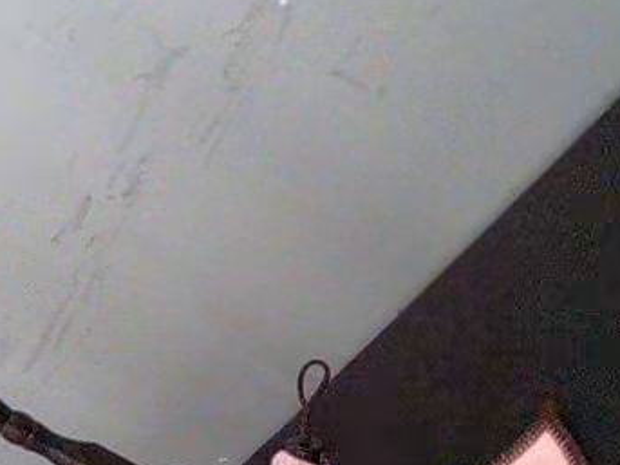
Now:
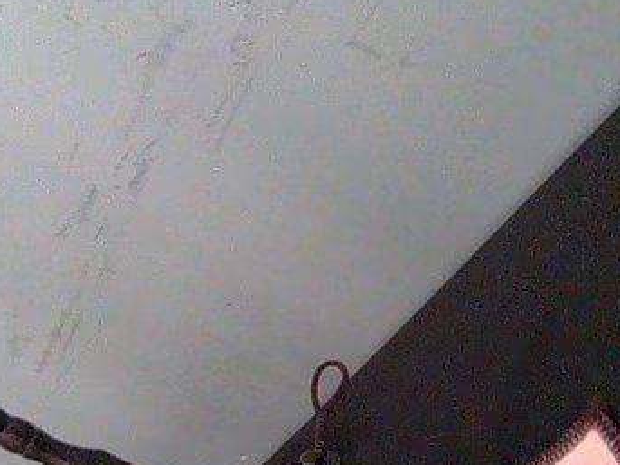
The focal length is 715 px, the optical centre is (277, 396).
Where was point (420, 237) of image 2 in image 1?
[395, 253]
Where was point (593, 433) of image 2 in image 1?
[546, 435]
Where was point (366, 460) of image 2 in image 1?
[340, 461]
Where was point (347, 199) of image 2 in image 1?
[328, 216]
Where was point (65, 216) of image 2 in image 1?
[60, 223]
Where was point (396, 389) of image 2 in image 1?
[371, 395]
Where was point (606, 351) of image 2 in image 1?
[561, 363]
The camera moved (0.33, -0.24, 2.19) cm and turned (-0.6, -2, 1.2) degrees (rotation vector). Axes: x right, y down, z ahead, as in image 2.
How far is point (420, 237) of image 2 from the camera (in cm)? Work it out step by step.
Match in image 1: (395, 253)
Lens distortion: small
Corrected for the turn = (395, 253) rotated by (0.6, 2, -1.2) degrees = (418, 242)
Shift in y = 242 - 237 = 5 px, too small to triangulate
Depth: about 37.7 cm
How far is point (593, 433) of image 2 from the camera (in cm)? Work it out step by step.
Match in image 1: (546, 435)
Lens distortion: small
Corrected for the turn = (546, 435) rotated by (0.6, 2, -1.2) degrees = (575, 422)
Shift in x = 575 - 593 = -18 px
Pixels from centre = 575 - 277 = 298 px
Depth = (focal length * move right - pixels from centre * move ahead) / shift = (715 * 0.33 - 298 * 2.19) / (-18) = (235.95 - 652.62) / (-18) = -416.67 / (-18) = 23.1 cm
